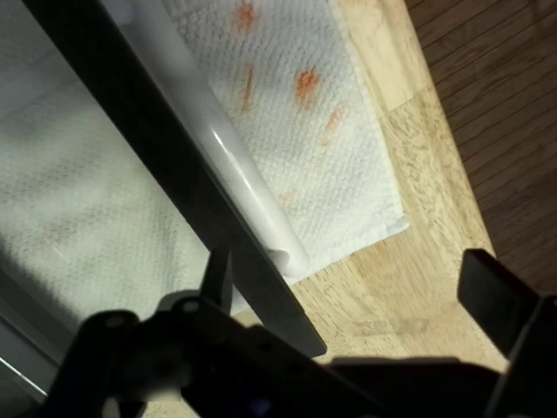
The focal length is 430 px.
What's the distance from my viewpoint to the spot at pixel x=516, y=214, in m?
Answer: 1.432 metres
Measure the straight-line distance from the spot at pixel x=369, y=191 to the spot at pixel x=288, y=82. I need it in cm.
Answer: 9.7 centimetres
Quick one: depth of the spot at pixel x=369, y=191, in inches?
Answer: 11.9 inches
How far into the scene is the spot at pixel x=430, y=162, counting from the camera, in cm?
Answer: 30.6 centimetres
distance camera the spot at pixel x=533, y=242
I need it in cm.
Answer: 150.3 centimetres
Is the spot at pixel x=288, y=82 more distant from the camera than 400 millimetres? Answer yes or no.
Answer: No
